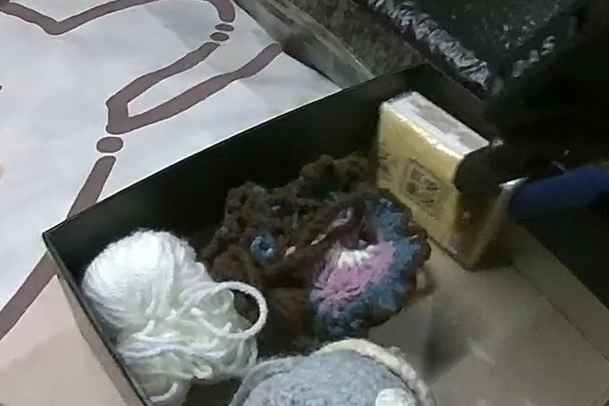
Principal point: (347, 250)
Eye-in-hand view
With the camera at the origin and axes x forward, y right, z down, what are the coordinates of the white yarn in centimeters?
20.2, -6.2, 0.4
